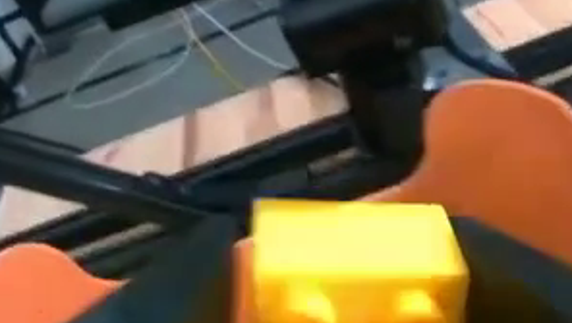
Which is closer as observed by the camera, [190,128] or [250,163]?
[250,163]

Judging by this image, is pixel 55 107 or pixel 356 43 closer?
pixel 356 43

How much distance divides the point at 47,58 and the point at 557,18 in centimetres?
312.2

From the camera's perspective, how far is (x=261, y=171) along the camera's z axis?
44.5 centimetres

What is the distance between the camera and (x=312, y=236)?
9.6cm

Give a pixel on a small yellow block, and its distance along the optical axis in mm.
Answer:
(356, 304), 92 mm

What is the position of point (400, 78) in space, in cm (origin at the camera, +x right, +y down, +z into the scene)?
(6.8, -4.9, 36.7)

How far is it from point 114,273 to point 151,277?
35.9cm

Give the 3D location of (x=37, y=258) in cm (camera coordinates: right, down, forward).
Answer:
(-11.7, 4.6, 29.9)

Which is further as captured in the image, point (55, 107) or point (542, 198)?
point (55, 107)

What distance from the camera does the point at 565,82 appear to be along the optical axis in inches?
16.04

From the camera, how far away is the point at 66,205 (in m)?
0.53

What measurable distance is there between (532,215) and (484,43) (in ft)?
0.73

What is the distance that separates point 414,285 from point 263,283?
22 mm

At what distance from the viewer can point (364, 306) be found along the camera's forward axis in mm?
92

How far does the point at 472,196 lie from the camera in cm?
28.0

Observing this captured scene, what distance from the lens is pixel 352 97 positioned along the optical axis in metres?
0.38

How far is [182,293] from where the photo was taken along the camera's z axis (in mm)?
76
